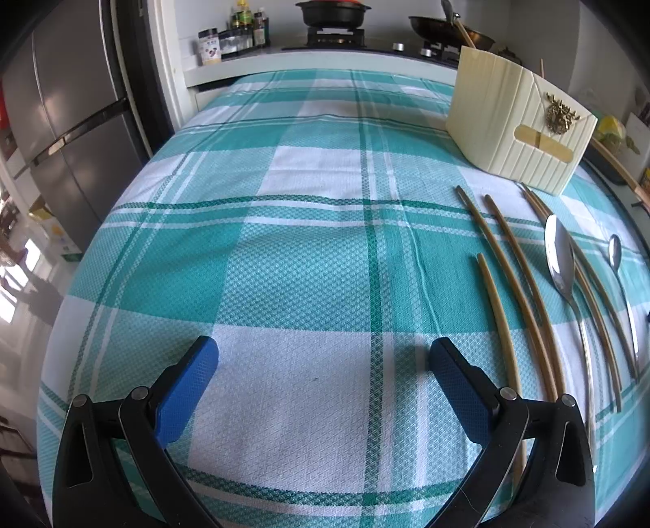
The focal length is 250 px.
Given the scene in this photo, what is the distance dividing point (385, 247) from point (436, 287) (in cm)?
3.8

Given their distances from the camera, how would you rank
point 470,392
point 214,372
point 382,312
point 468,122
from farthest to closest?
point 468,122, point 382,312, point 214,372, point 470,392

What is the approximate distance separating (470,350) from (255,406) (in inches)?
4.23

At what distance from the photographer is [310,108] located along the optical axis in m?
0.292

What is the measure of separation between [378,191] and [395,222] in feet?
0.113

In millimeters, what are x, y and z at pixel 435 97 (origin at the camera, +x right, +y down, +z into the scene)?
(223, -340, 376)

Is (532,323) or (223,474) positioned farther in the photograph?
(532,323)

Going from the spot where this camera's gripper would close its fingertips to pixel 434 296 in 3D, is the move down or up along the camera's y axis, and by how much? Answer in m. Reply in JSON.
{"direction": "up", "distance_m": 0.020}

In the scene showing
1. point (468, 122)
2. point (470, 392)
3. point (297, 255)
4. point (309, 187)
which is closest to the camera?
point (470, 392)

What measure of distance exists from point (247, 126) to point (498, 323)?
31.5cm

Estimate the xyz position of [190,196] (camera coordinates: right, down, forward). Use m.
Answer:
(-0.109, -0.059, 0.180)

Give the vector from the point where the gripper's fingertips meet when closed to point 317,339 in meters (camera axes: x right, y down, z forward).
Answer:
(-0.003, -0.002, -0.016)

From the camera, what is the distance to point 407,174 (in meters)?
0.194

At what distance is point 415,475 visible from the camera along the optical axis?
74 mm

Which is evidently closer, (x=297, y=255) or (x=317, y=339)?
(x=317, y=339)

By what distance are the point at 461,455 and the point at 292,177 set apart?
0.696 ft

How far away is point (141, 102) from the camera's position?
1.384 feet

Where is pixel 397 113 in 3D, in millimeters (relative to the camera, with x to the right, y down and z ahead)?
(103, -218, 292)

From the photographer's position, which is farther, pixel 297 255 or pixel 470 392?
pixel 297 255

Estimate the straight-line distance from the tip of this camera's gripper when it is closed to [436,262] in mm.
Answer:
79

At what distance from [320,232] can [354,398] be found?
0.317 feet

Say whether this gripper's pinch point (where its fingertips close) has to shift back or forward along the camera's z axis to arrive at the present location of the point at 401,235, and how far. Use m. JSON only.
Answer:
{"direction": "forward", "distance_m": 0.022}

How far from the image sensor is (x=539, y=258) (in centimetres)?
14.4

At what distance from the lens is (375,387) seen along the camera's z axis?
0.100 metres

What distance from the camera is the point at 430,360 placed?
0.104m

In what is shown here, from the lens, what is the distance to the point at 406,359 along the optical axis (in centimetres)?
10.7

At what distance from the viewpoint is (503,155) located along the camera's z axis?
18.7 centimetres
